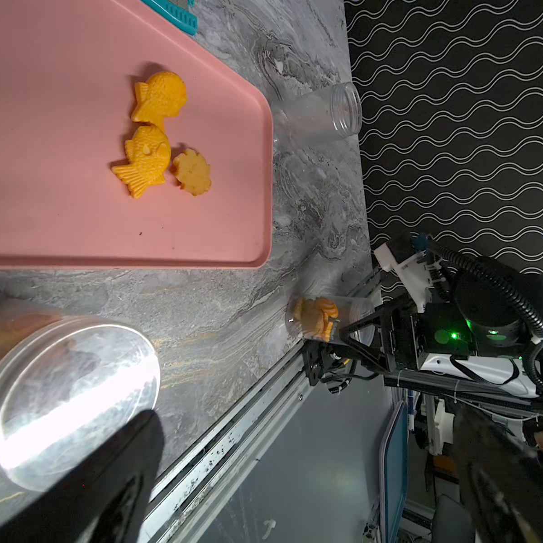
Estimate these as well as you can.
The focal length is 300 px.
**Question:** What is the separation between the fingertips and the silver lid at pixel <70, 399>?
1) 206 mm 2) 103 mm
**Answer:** 2

